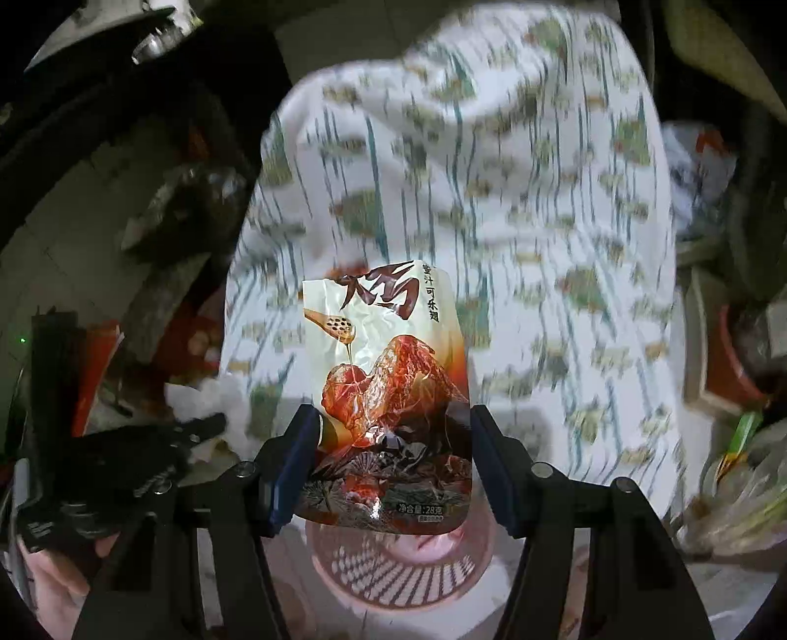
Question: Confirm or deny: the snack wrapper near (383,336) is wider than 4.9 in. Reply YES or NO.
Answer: NO.

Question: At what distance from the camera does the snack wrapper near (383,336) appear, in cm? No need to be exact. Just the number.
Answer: 12

